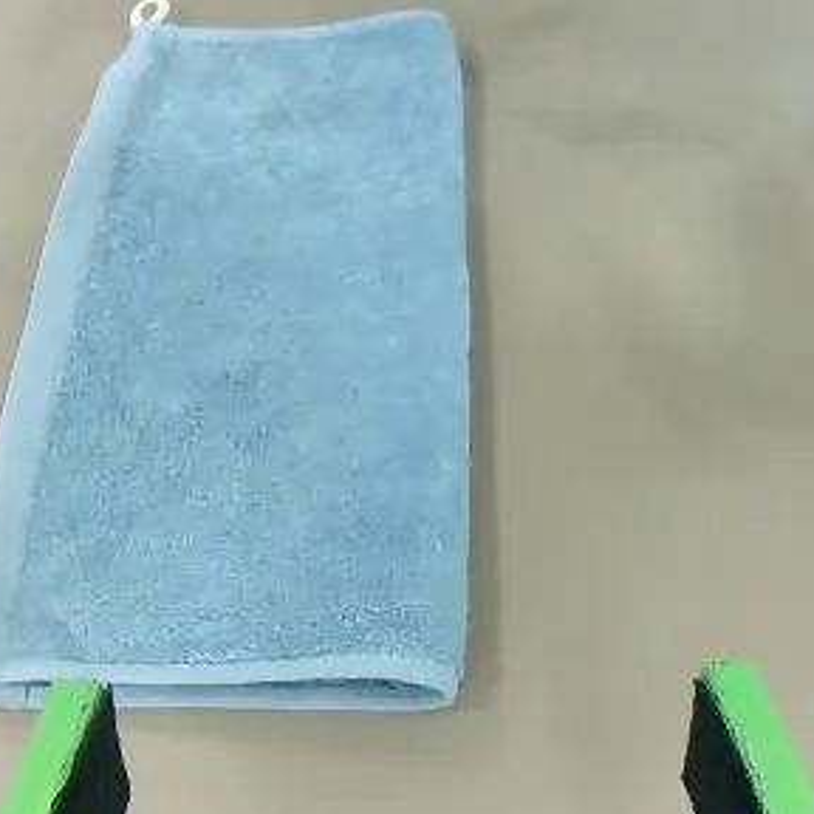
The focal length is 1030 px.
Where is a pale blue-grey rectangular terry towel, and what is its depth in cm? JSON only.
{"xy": [221, 518], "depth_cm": 35.8}
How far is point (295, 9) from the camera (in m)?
0.52
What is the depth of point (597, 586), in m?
0.35
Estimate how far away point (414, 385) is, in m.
0.39
